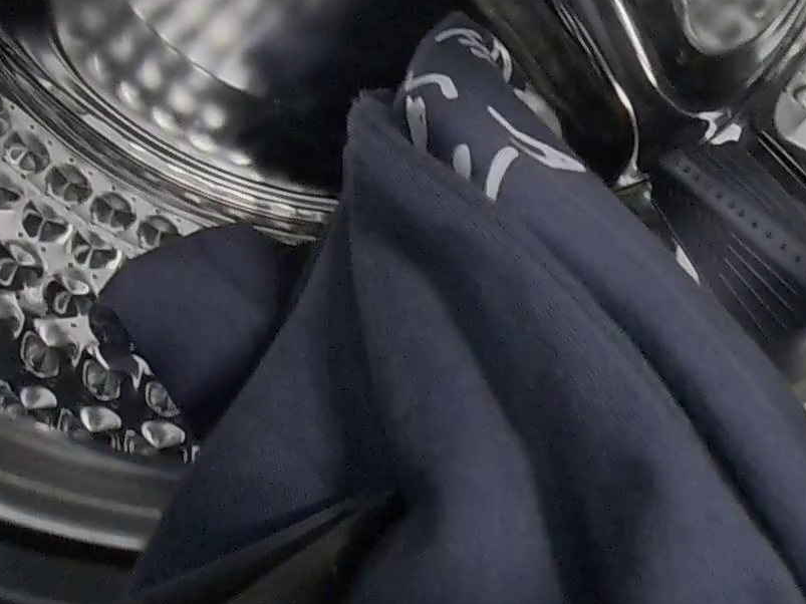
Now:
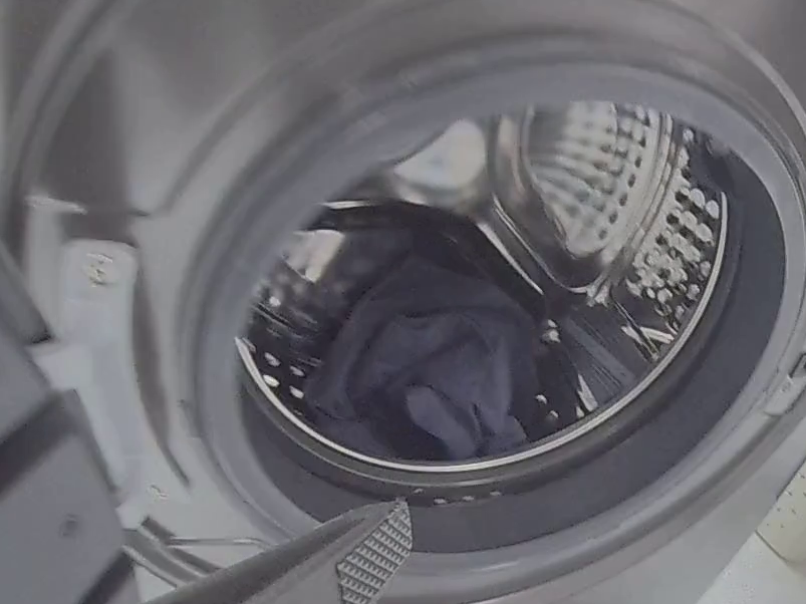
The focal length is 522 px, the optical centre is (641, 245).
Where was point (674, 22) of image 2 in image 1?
out of view
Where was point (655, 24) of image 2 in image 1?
out of view
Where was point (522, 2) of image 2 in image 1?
out of view
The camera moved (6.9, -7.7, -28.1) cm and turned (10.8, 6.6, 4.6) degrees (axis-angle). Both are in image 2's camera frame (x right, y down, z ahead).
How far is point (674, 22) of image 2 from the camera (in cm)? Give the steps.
Match in image 1: out of view, so can't triangulate
Depth ≈ 18.2 cm
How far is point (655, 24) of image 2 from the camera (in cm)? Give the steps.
Match in image 1: out of view, so can't triangulate
Depth ≈ 17.9 cm
